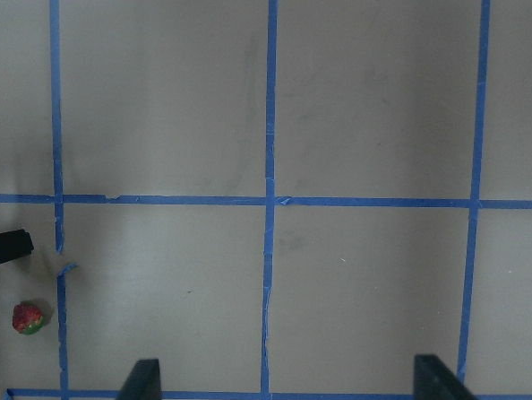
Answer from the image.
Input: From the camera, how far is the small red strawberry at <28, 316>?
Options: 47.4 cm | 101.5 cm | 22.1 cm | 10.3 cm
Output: 47.4 cm
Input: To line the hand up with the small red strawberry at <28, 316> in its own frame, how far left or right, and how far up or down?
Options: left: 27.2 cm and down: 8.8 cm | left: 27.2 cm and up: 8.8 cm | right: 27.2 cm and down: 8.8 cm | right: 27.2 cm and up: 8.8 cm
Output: left: 27.2 cm and down: 8.8 cm
